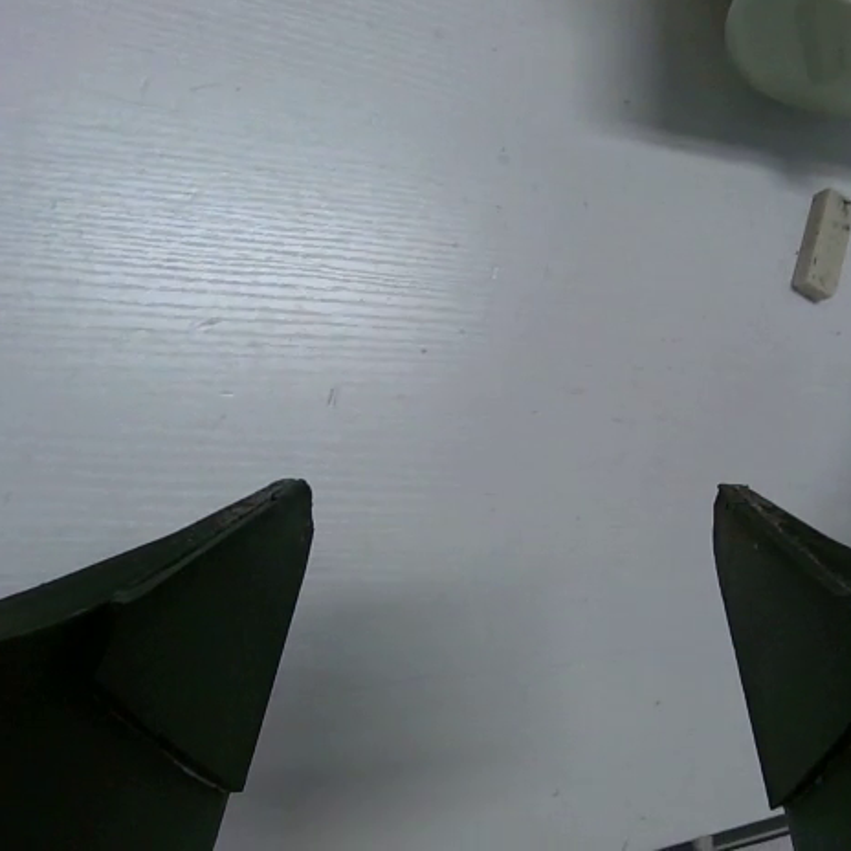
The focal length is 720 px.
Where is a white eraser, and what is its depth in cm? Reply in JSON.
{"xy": [831, 213], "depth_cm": 36.6}
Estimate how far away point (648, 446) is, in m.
0.328
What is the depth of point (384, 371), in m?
0.276
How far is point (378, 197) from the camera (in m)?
0.276
